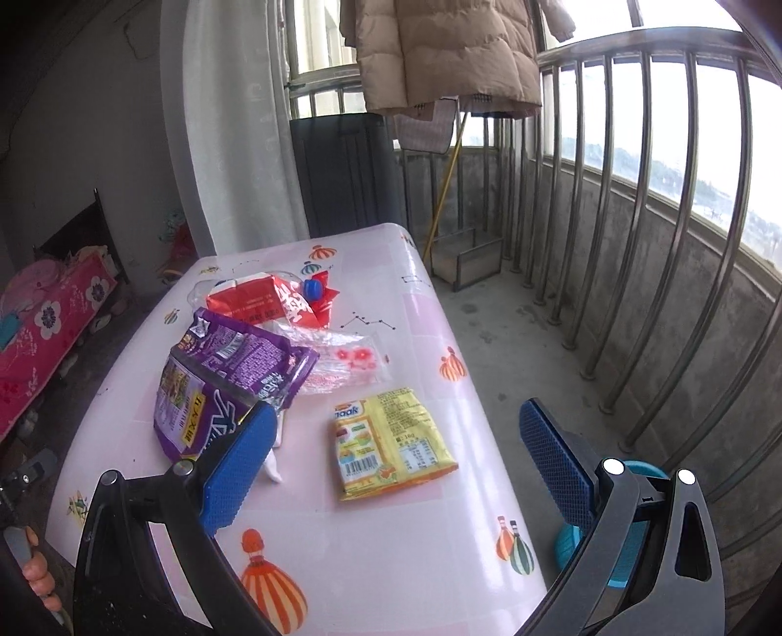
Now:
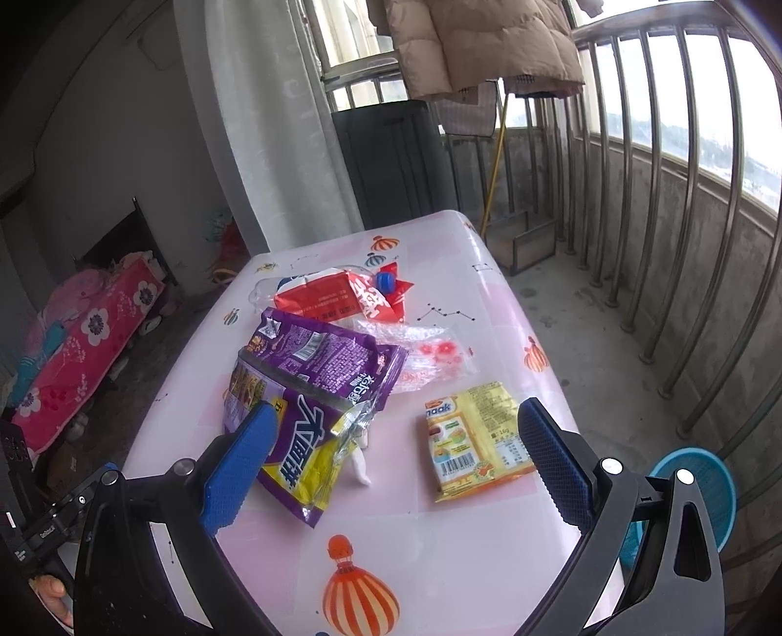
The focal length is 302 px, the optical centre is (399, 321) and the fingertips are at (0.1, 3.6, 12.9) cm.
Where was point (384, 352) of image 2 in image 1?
[296, 354]
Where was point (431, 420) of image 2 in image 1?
[339, 421]
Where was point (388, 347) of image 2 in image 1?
[300, 348]
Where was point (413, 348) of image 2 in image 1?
[330, 353]
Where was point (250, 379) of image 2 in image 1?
[177, 374]
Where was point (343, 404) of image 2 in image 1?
[252, 400]
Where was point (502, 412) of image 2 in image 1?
[408, 417]
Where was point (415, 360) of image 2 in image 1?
[330, 364]
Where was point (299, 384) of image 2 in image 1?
[217, 380]
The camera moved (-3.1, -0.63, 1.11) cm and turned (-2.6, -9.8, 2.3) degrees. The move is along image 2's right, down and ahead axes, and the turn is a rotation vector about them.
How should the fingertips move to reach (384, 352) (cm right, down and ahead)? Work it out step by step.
Same point in image 1: (296, 354)
Lens distortion: too large to triangulate
Estimated depth ≈ 24.3 cm
Right of the camera = (x − centre x) × depth / focal length = (384 − 399) × 24.3 / 302 = -1.2 cm
Down from the camera = (y − centre y) × depth / focal length = (352 − 321) × 24.3 / 302 = 2.5 cm
From the fingertips = (right, down, depth) − fingertips = (-1.2, 2.5, 24.3) − (0.1, 3.6, 12.9) = (-1.3, -1.1, 11.4) cm
Between the fingers? no
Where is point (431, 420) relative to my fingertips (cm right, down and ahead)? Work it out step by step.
Same point in image 1: (339, 421)
Lens distortion: too large to triangulate
Estimated depth ≈ 23.5 cm
Right of the camera ≈ 2.6 cm
Down from the camera ≈ 8.0 cm
From the fingertips = (right, down, depth) − fingertips = (2.6, 8.0, 23.5) − (0.1, 3.6, 12.9) = (2.5, 4.4, 10.6) cm
Between the fingers? no
